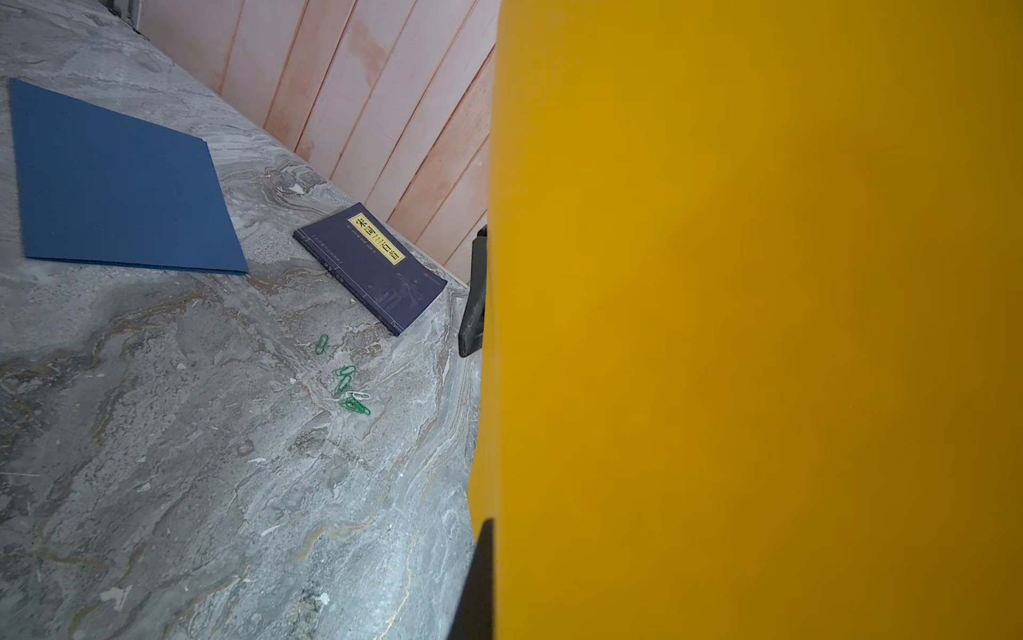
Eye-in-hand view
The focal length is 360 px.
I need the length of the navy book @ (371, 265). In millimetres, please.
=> 183 mm
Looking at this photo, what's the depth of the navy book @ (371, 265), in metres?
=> 0.511 m
